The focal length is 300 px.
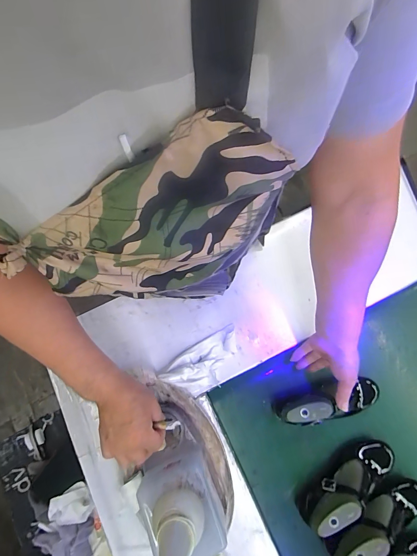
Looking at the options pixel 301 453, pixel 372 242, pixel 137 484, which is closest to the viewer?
pixel 372 242

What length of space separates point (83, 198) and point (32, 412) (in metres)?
1.391

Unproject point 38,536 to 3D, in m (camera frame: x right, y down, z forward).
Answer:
(-0.338, 0.513, 0.595)

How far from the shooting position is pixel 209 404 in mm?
575

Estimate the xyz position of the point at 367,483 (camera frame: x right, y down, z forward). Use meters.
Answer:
(0.289, 0.374, 0.545)

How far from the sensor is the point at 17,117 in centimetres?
14.7

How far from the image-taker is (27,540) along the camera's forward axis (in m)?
0.606

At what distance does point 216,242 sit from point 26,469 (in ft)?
2.230

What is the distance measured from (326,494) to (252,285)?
0.401 metres

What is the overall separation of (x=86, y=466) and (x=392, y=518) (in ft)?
1.791

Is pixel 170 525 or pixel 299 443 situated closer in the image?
pixel 170 525

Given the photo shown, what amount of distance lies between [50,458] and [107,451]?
0.967 feet

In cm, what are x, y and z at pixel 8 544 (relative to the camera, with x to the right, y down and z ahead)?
(-77.2, 102.9, 115.5)

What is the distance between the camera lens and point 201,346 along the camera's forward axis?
58.3cm

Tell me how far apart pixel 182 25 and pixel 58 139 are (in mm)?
84

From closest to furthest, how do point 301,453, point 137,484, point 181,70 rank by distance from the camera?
1. point 181,70
2. point 137,484
3. point 301,453

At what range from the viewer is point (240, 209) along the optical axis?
0.920ft

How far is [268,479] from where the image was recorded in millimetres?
598

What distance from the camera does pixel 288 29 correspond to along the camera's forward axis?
135 millimetres

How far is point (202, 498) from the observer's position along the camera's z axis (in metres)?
0.426

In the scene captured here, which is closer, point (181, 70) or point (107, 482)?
point (181, 70)

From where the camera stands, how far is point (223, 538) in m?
0.417

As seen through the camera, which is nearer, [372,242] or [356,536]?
[372,242]
